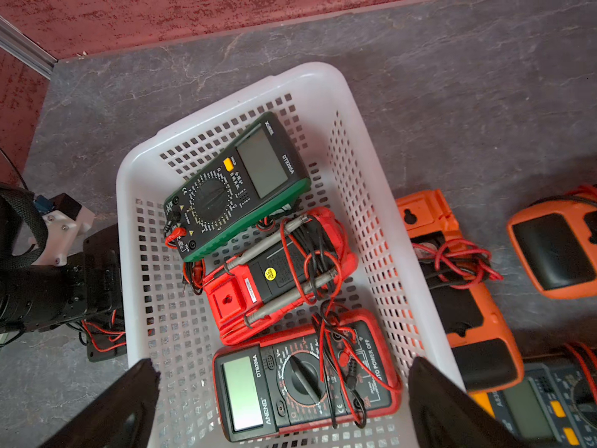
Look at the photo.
To line the gripper up with the yellow multimeter at (553, 412) in its own frame, it must move 5 inches down.
Seen from the wrist camera, the basket at (372, 192) is offset from the fingertips by 3 inches to the right.
The gap between the jaw tips and the red multimeter at (273, 276) is about 7 inches.
The side of the gripper that the ANENG multimeter at (305, 385) is on is the right.
The approach-axis offset between the TCP and the orange multimeter at (461, 288) is 5 inches.
Horizontally, the yellow multimeter at (553, 412) is offset from the gripper to the right.
The ANENG multimeter at (305, 385) lies ahead of the gripper tips, along the gripper axis, by 4 inches.
The approach depth from the fingertips to the basket at (372, 192) is about 6 inches.
